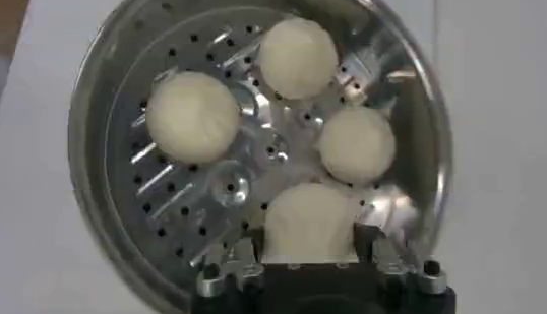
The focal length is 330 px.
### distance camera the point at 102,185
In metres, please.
0.263 metres.

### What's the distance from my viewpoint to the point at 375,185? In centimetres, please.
33.4 centimetres.

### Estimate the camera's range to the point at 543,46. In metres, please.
0.490 metres.

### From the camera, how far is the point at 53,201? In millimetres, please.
393 millimetres.

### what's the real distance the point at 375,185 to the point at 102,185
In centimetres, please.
24.7 centimetres.

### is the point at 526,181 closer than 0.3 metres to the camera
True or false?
False.

